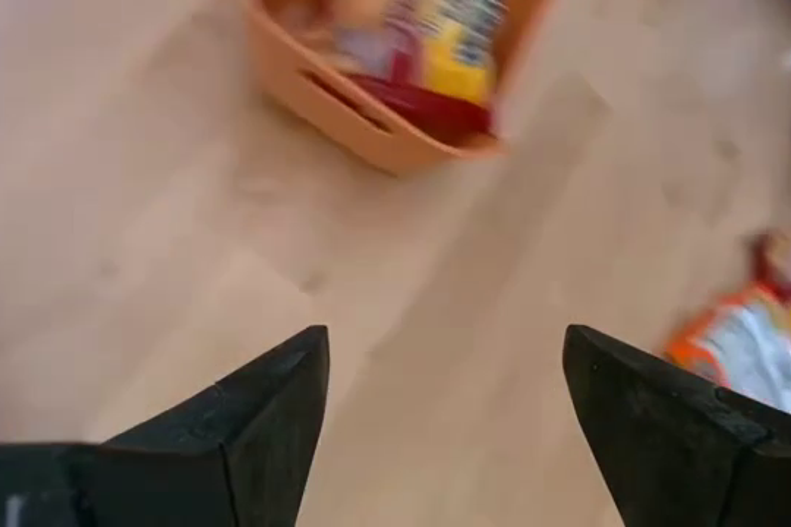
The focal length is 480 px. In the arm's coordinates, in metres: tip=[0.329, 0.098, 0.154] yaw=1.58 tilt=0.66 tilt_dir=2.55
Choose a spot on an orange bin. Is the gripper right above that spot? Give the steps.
Orange bin: at (372, 119)
Going straight down, the gripper lands at: (309, 352)
Offset right in the image ~ 0.014 m
Offset up in the image ~ 0.106 m
Image right, in the arm's axes = (cos(yaw), sin(yaw)) = (cos(1.58), sin(1.58)) = (-0.009, 1.000)
Image up, in the arm's axes = (-sin(yaw), cos(yaw)) = (-1.000, -0.009)
Move = offset right * image right + offset up * image up = 0.014 * (-0.009, 1.000) + 0.106 * (-1.000, -0.009) = (-0.106, 0.013) m
New position = tip + move = (0.329, 0.098) + (-0.106, 0.013) = (0.223, 0.111) m
Length of the move = sqrt((-0.106)**2 + 0.013**2) = 0.107 m
Lined up (within 0.02 m)? 0.107 >= 0.02, so no
